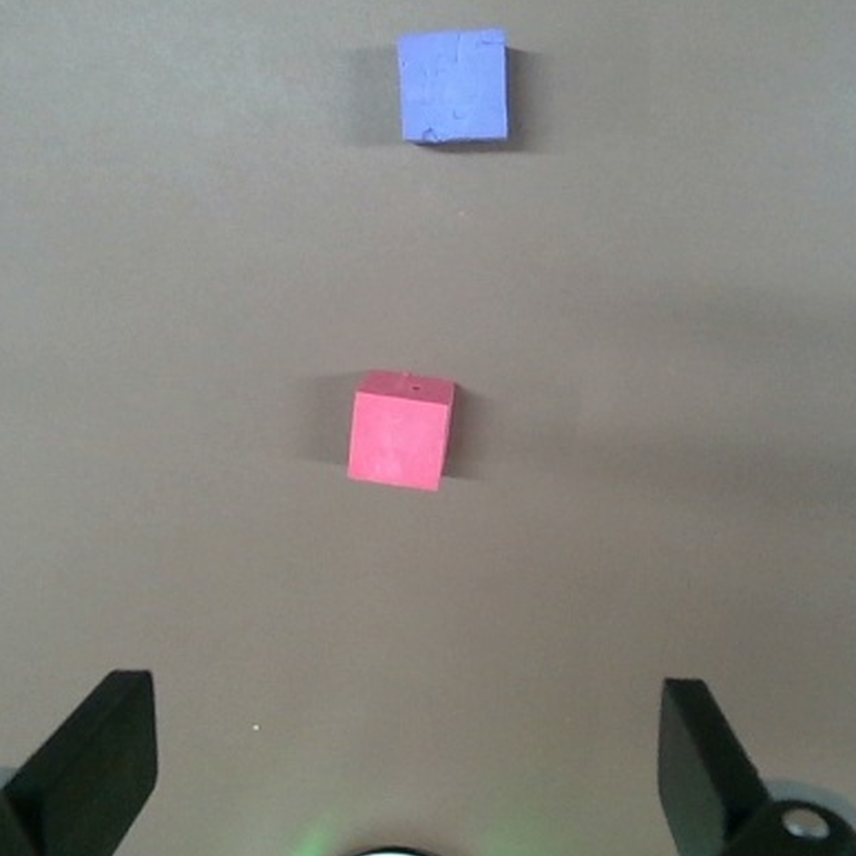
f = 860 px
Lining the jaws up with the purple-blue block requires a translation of 0.4 centimetres right and 22.3 centimetres up.
